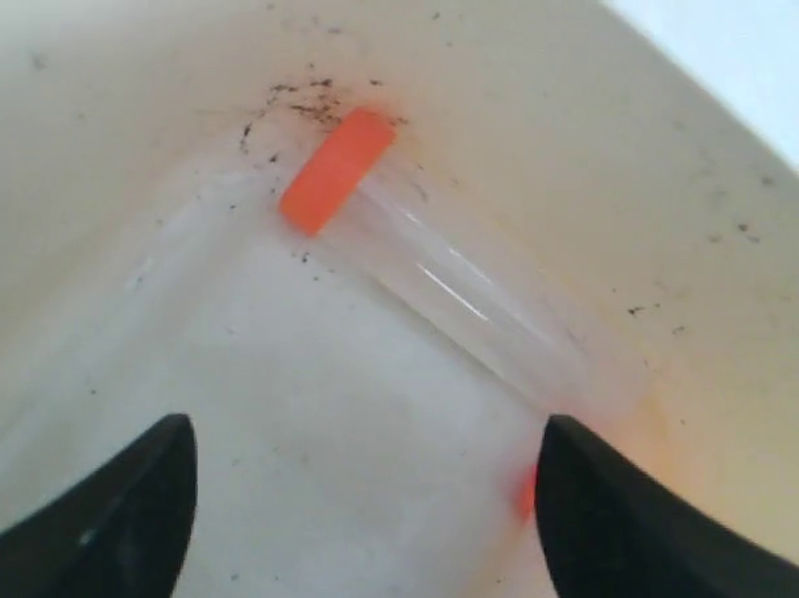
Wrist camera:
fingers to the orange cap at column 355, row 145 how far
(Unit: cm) roughly 8.5 centimeters
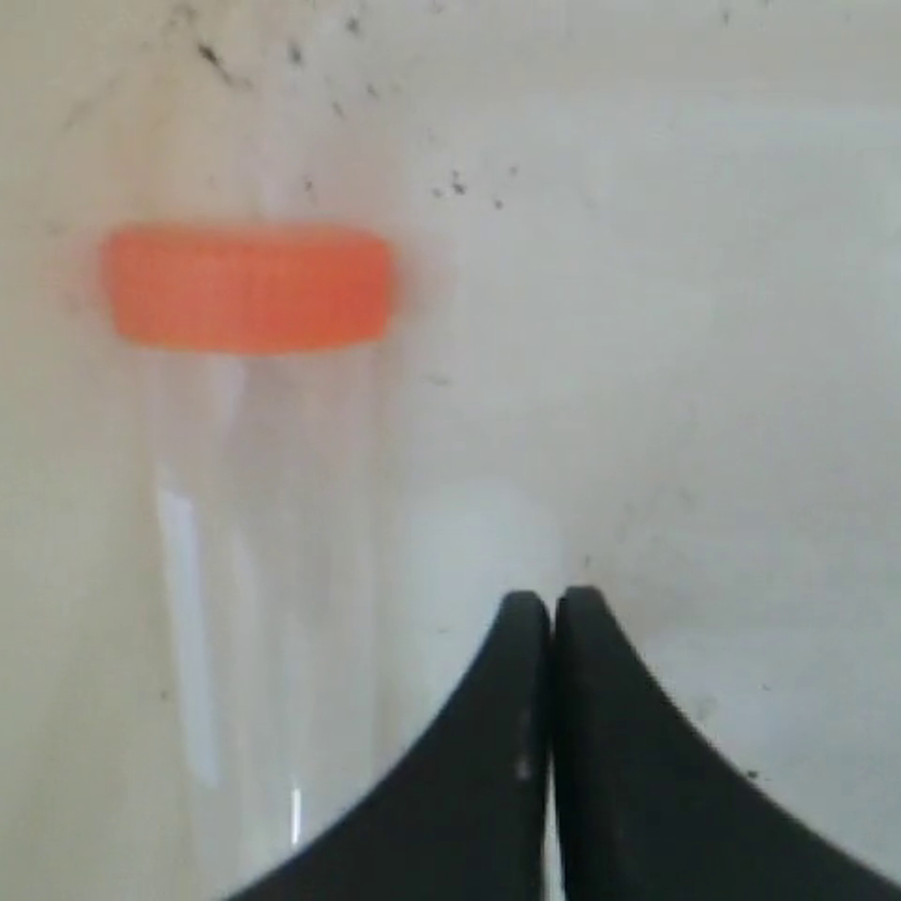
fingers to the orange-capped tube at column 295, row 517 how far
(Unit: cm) roughly 4.9 centimeters
